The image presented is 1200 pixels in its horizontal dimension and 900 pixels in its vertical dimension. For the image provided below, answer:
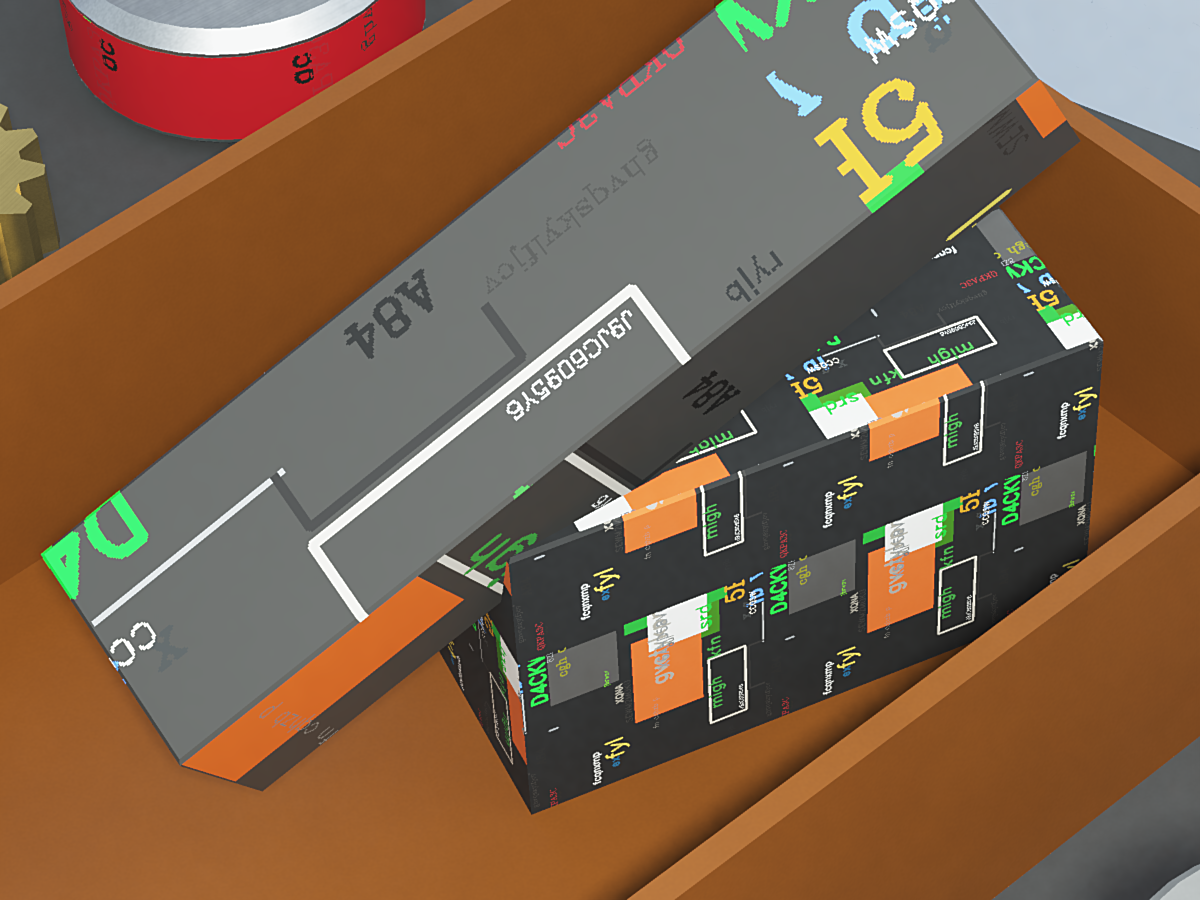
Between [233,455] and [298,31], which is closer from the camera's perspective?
[233,455]

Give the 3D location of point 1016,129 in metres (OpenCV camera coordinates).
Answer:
(0.073, -0.056, 0.685)

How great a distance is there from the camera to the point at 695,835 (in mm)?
760

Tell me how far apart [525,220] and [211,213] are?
0.380 feet

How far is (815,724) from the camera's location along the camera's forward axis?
777 mm

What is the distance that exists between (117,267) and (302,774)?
0.353 feet

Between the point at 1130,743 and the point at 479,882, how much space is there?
0.128m

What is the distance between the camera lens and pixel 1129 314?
80.5 cm

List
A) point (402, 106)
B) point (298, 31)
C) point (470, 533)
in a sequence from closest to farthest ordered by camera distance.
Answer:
point (470, 533) < point (402, 106) < point (298, 31)

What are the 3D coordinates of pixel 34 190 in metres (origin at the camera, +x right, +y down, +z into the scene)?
(-0.125, -0.057, 0.866)

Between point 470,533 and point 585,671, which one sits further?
point 585,671

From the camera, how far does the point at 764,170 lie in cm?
68.3

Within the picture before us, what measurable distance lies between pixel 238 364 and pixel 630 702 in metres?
0.127

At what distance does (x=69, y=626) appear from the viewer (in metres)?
0.802

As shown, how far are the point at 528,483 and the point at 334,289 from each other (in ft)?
0.519

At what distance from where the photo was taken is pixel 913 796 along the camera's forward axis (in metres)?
0.702

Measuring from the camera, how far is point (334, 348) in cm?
70.1

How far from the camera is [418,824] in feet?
2.508

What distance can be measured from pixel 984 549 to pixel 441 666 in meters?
0.113

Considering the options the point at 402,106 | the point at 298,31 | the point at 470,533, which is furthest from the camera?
the point at 298,31

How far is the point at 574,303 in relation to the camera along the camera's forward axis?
68.9cm

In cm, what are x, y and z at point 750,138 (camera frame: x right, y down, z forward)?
(2.6, -5.5, 68.5)

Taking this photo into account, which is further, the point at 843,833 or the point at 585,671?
the point at 585,671
